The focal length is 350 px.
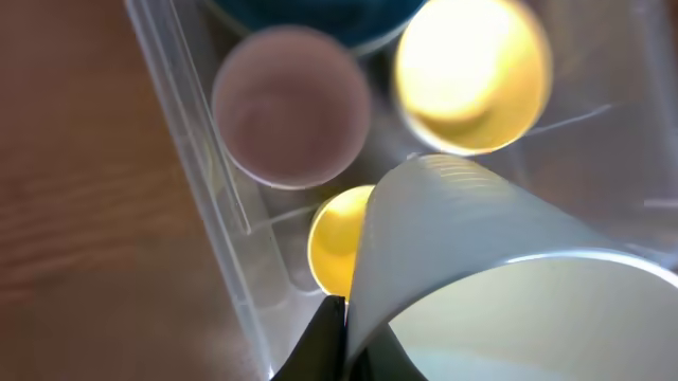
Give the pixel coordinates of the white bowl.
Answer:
[498,264]

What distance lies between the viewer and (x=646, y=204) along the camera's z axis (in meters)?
0.377

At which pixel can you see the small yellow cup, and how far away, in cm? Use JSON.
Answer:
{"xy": [334, 238], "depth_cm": 29.0}

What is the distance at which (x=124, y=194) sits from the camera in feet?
0.898

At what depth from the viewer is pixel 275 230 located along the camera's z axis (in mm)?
299

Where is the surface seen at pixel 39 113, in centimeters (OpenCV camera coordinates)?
(-23.0, -5.9, 26.0)

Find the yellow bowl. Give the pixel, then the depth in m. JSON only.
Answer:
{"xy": [473, 69], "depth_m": 0.310}

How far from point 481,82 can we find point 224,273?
0.930ft

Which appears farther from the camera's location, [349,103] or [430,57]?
[430,57]

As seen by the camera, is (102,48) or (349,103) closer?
(349,103)

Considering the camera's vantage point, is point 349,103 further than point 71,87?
No

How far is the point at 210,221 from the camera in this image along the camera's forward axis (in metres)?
0.288

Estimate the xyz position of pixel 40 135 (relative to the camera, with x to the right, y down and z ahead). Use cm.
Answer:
(-23.0, -4.2, 26.1)

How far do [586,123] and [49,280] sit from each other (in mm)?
514

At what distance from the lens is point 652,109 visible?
374 mm

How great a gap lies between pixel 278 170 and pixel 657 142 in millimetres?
435

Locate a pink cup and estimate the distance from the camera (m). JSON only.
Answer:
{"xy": [288, 106], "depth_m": 0.176}

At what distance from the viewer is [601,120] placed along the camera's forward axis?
36.1 cm

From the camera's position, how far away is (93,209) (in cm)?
27.0

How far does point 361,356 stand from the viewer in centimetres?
6.2

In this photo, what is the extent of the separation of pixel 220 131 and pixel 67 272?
0.701ft
